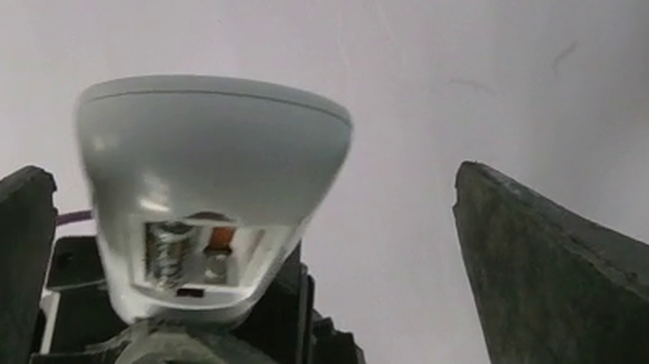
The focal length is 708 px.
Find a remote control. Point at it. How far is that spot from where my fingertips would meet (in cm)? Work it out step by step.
Where the fingertips would meet: at (255, 182), depth: about 14.9 cm
Remote control: at (213, 148), depth: about 10.8 cm
Ahead = object depth - fingertip depth = 10.8 - 14.9 = -4.1 cm
Right of the fingertips: about -0.6 cm
Down from the fingertips: about -1.0 cm
Straight-line distance = sqrt(ahead^2 + right^2 + down^2) = sqrt((-4.1)^2 + (-0.6)^2 + (-1.0)^2) = 4.3 cm
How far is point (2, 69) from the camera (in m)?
0.762
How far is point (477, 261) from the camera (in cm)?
13.4
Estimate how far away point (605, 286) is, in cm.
8.6
